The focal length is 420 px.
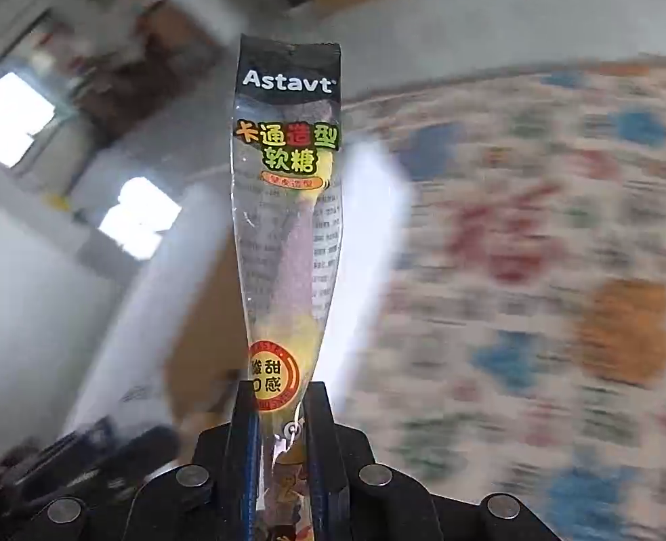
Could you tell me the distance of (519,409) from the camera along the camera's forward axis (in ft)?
0.911

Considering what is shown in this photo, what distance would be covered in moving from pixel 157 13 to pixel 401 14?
8.350 feet

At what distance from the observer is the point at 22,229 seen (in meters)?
1.636

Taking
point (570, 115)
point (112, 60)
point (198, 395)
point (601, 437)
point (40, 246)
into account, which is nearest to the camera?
point (601, 437)

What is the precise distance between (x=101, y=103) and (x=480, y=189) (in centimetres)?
492.3

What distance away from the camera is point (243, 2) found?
10.679 ft

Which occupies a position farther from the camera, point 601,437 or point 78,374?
point 78,374

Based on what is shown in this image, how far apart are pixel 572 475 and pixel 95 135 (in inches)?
208.94

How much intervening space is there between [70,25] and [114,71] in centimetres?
112.4

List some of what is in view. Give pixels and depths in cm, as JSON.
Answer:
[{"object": "long candy stick", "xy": [289, 217], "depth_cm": 10.5}]

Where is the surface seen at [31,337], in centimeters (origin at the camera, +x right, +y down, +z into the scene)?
(-148.9, 32.7, 167.5)

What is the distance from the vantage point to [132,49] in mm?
3535

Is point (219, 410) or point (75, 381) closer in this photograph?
point (219, 410)

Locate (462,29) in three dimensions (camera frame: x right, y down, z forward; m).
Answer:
(0.647, -1.134, 1.687)

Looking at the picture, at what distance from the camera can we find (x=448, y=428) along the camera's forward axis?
11.82 inches

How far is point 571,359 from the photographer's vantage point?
0.274 m

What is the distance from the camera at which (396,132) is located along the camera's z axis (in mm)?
543

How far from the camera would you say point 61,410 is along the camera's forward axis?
5.846 feet
